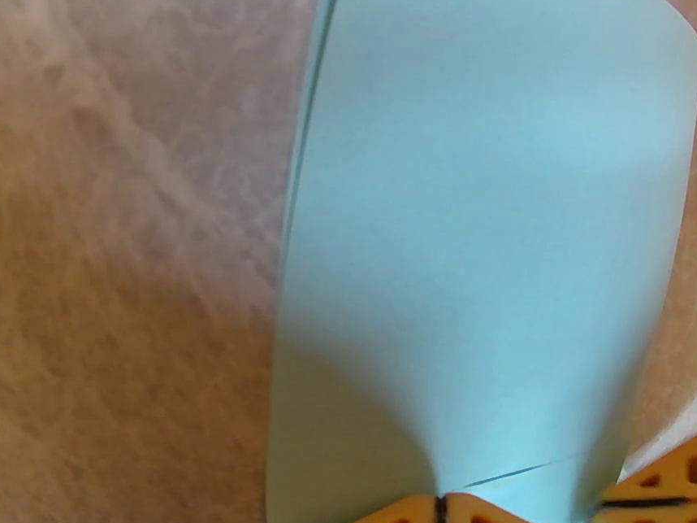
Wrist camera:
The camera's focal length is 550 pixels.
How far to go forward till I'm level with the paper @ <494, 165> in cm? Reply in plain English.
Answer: That'd be 1.9 centimetres.
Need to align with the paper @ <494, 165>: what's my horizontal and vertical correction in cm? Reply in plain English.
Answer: Just 1.8 centimetres to the right and 5.3 centimetres up.
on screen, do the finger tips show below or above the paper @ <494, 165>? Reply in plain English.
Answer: In the image, the finger tips are below the paper @ <494, 165>.
